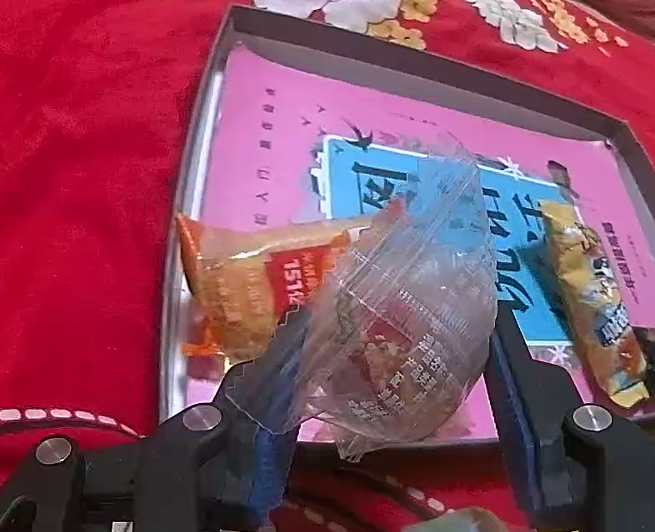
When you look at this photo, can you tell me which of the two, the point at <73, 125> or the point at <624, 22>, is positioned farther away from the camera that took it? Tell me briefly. The point at <624, 22>, I'd say.
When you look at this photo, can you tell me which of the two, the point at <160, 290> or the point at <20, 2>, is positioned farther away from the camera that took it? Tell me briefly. The point at <20, 2>, I'd say.
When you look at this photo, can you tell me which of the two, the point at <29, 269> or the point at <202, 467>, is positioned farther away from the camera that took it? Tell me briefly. The point at <29, 269>, I'd say.
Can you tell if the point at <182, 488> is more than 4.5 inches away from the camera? nope
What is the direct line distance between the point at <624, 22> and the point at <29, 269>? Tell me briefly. Estimated: 34.3 inches.
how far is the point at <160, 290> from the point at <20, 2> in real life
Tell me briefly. About 8.0 inches, straight-line.
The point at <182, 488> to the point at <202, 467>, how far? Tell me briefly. roughly 0.3 inches
